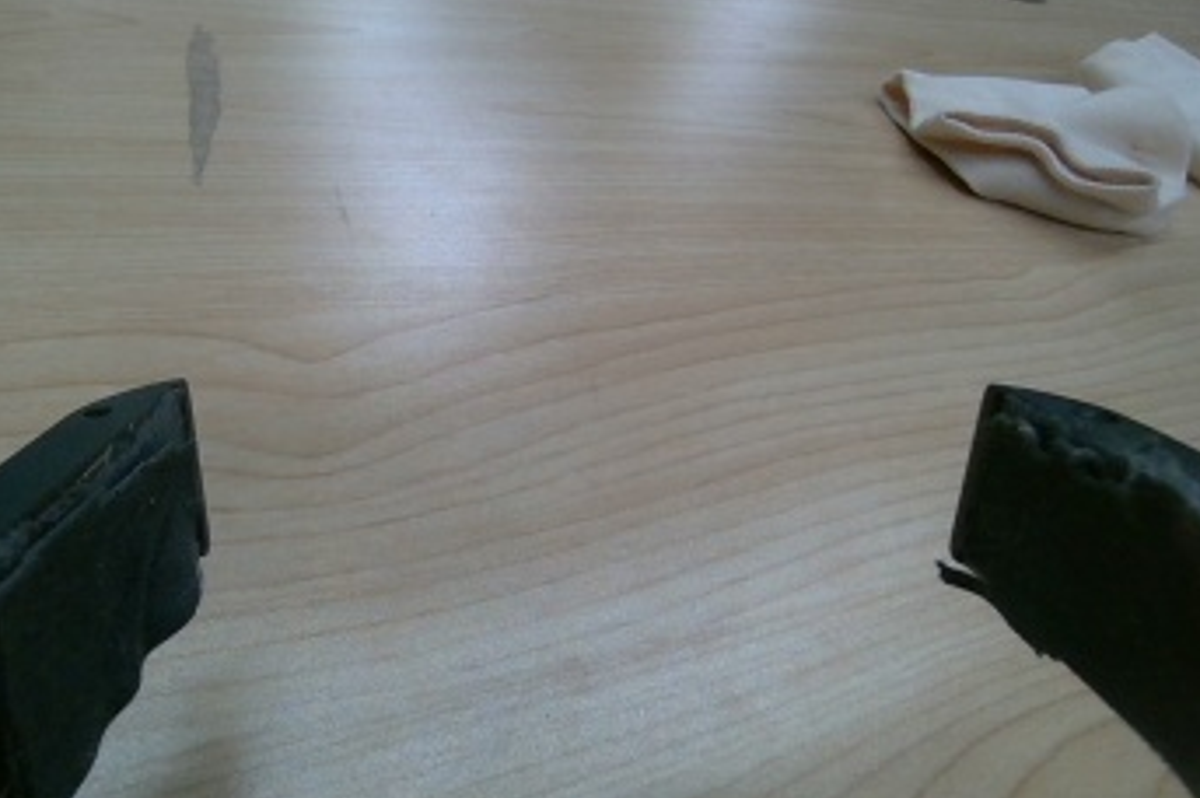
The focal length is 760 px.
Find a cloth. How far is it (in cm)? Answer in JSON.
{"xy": [1068, 152], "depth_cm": 24.8}
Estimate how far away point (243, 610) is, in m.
0.120
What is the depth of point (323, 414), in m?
0.149
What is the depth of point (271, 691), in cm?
11.2
